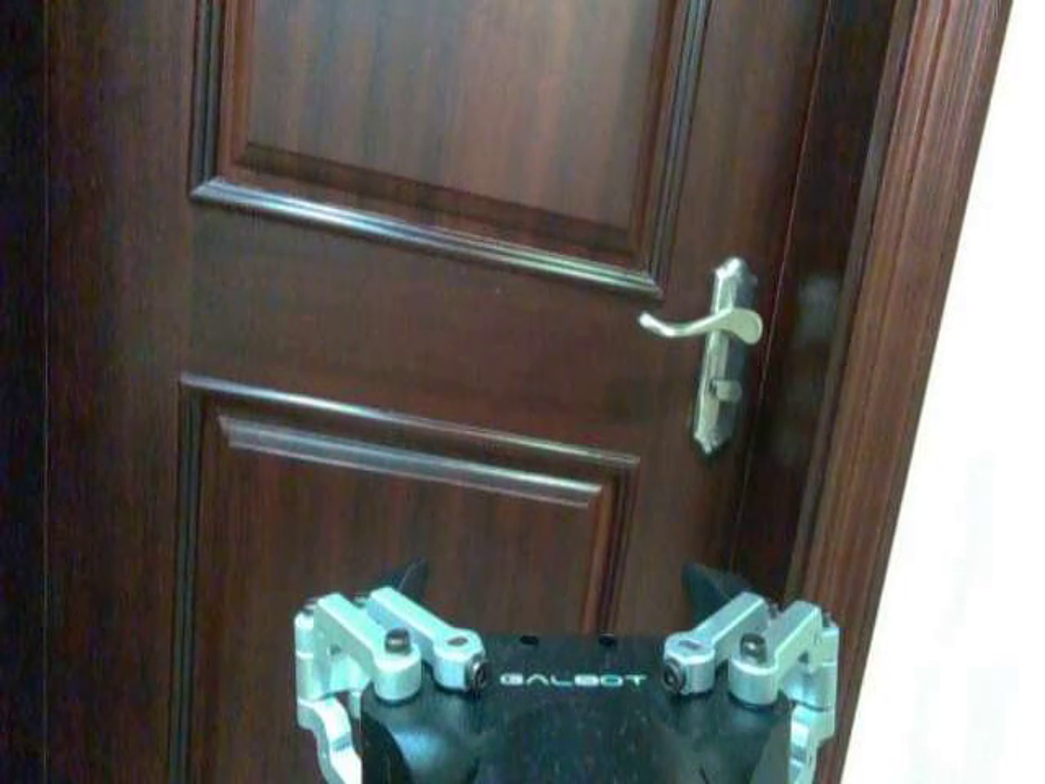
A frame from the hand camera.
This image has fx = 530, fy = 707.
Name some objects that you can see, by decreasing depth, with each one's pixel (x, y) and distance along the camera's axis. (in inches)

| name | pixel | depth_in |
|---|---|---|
| brown wooden door | [343, 293] | 20.2 |
| silver door handle | [730, 327] | 19.7 |

